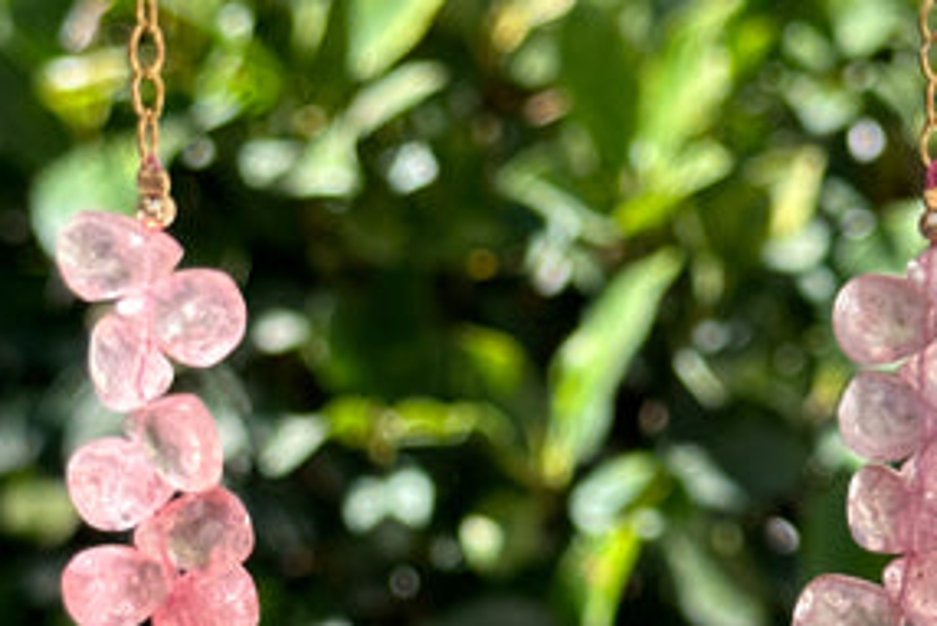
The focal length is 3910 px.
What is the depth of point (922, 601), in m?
0.618
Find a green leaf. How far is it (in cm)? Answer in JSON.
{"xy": [601, 362], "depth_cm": 76.4}
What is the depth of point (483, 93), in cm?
83.4
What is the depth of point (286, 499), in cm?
81.4
